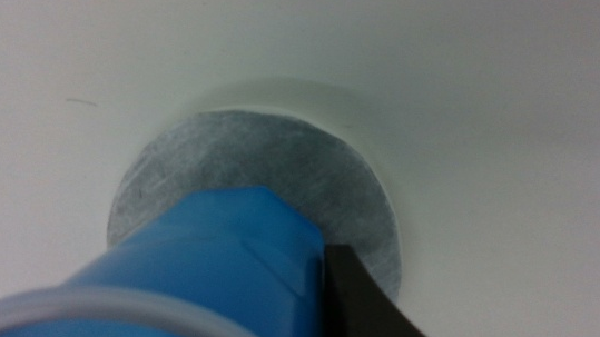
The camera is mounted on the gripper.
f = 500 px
<question>Give me the depth of the spot at 145,336.</question>
<answer>11.7 cm</answer>
<question>The cup mat at pixel 354,207 — depth?</question>
<answer>13.0 cm</answer>
<question>Tell me the distance from the camera to the spot at 171,124.</question>
<answer>13.4 cm</answer>
<question>From where this photo was taken, how far away is the spot at 279,212?</question>
<answer>12.9 cm</answer>
<question>How far would I have to move to get from the spot at 171,124 to the spot at 160,210 in a straight line?</question>
<answer>2.3 cm</answer>
<question>Range to the spot at 414,289?</question>
<answer>13.0 cm</answer>
<question>Work out how far the spot at 143,170 is from the camera's viewpoint.</question>
<answer>13.4 cm</answer>
